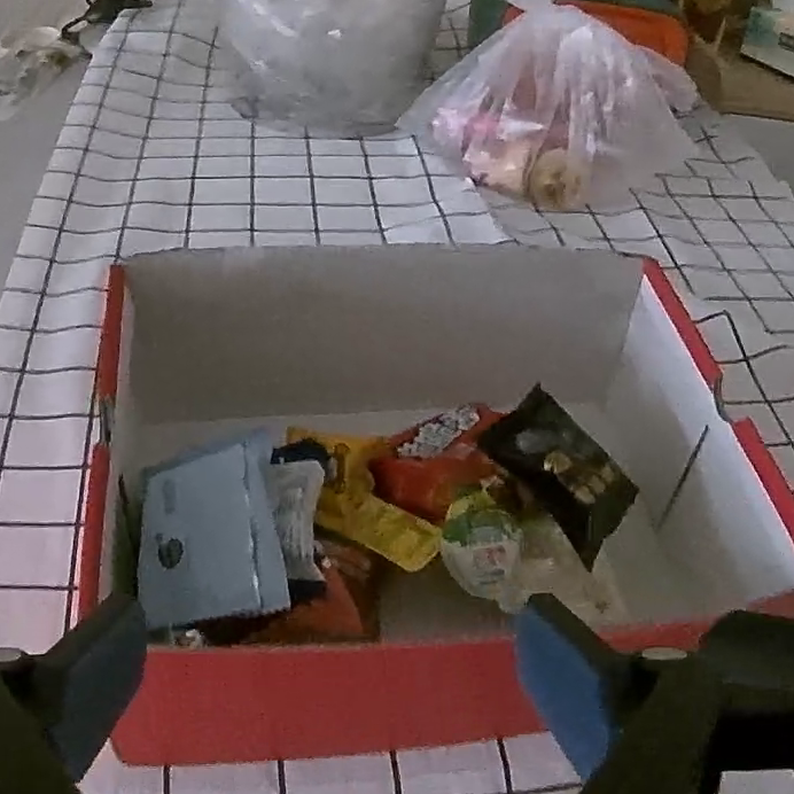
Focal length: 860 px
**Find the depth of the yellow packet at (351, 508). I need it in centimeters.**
Approx. 40.1 centimeters

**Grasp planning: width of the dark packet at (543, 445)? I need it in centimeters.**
Approx. 3.7 centimeters

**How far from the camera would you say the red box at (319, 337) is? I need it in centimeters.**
Approx. 45.2 centimeters

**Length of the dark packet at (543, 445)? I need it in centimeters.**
Approx. 7.2 centimeters

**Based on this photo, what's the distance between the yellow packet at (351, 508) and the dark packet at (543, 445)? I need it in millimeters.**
Approx. 94 millimeters

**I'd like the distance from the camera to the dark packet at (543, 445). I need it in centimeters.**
Approx. 37.2 centimeters

